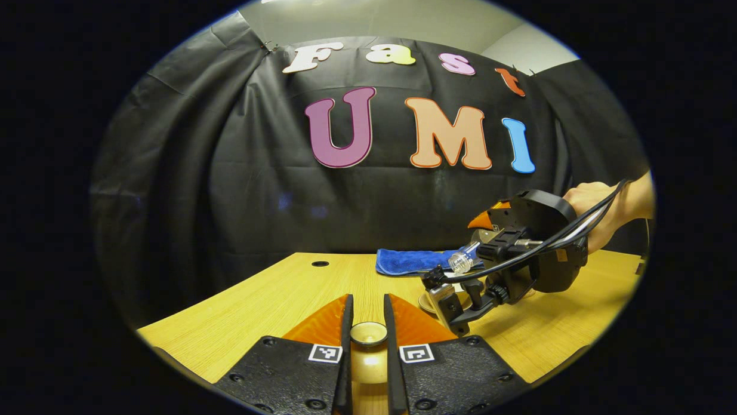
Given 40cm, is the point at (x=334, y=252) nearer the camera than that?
Nope
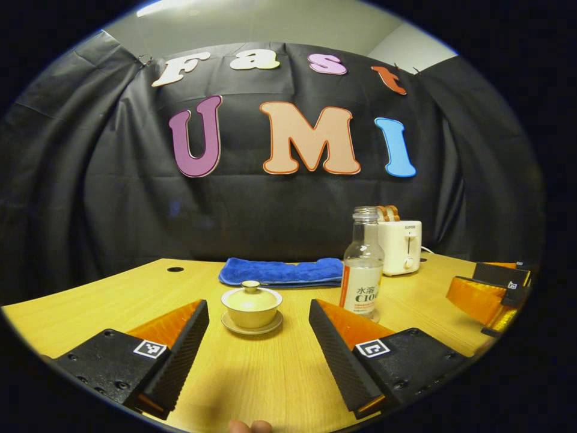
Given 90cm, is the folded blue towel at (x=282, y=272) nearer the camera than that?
Yep
